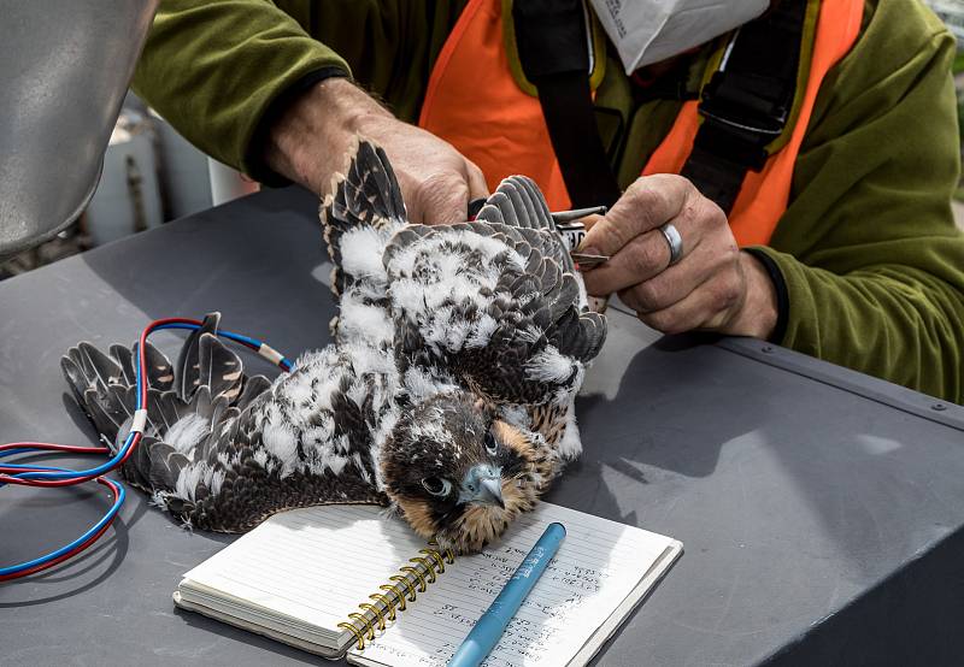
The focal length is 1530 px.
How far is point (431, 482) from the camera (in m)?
0.671
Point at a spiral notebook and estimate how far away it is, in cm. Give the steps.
Position in the image: (423, 586)
Endpoints: (181, 586), (651, 586)
Apparent size = 651 − 181 = 470 px
Physical size ≈ 20.3 cm
Depth = focal length × physical size / apparent size = 1530 × 20.3 / 470 = 66.1 cm
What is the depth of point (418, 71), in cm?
106.1
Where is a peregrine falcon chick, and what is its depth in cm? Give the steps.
Position in the image: (384, 377)
Endpoints: (124, 464), (597, 314)
Apparent size = √((597 − 124)² + (464 − 314)²) = 496 px
Physical size ≈ 23.3 cm
Depth = focal length × physical size / apparent size = 1530 × 23.3 / 496 = 71.9 cm
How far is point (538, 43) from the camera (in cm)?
94.6
